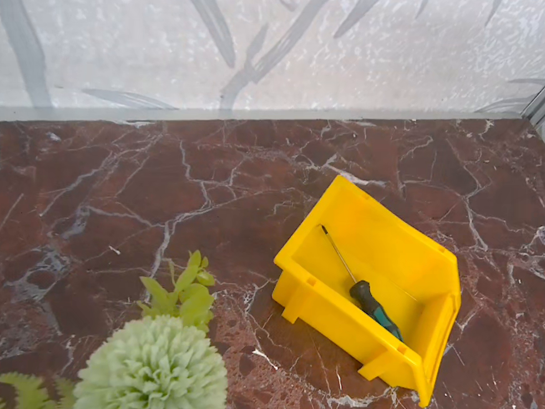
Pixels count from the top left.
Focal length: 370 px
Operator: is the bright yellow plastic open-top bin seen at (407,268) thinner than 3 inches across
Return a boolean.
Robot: False
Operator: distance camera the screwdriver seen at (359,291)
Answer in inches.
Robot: 15 inches from the camera.
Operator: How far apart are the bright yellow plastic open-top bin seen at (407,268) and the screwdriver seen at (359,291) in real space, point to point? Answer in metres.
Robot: 0.06 metres or so.
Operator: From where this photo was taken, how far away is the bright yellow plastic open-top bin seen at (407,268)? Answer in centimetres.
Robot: The camera is 40 centimetres from the bright yellow plastic open-top bin seen at (407,268).
